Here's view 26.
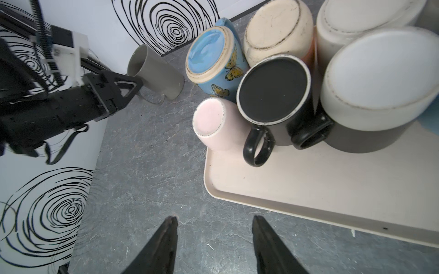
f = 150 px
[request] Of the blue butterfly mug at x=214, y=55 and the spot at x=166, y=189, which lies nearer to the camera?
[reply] The blue butterfly mug at x=214, y=55.
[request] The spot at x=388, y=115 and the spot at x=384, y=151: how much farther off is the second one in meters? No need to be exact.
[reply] 0.07 meters.
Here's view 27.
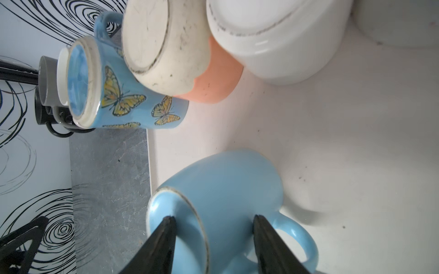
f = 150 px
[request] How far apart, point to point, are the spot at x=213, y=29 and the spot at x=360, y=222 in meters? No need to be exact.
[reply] 0.17 meters.
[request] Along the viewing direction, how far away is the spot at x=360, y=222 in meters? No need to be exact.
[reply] 0.12 meters.
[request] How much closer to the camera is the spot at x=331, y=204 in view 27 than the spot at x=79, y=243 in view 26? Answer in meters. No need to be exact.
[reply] 0.40 meters.
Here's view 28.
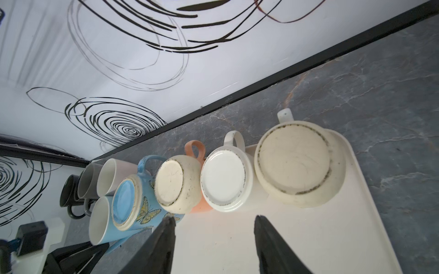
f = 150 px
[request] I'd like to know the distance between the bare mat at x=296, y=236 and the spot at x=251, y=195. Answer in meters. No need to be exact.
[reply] 0.09 meters.
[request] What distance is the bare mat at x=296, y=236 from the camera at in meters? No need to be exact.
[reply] 0.20 meters.
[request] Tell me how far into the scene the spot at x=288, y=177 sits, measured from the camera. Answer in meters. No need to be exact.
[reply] 0.15 meters.
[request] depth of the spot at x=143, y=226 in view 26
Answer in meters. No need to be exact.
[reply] 0.37 meters.
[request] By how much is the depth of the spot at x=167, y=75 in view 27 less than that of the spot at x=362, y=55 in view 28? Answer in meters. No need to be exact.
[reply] 0.11 meters.
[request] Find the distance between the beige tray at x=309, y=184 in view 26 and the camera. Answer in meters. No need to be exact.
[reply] 0.21 meters.
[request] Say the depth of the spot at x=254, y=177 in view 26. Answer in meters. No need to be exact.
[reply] 0.25 meters.
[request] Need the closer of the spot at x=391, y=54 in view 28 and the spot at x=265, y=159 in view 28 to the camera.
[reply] The spot at x=265, y=159 in view 28.
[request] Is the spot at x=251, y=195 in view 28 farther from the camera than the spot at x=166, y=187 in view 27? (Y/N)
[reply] Y.
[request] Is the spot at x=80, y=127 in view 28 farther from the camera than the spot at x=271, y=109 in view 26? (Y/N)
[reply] Y.
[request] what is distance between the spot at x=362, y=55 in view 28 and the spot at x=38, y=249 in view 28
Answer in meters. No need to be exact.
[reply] 0.55 meters.
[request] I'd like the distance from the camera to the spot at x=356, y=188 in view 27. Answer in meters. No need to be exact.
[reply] 0.12 meters.
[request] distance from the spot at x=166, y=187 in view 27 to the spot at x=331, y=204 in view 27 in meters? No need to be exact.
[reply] 0.14 meters.
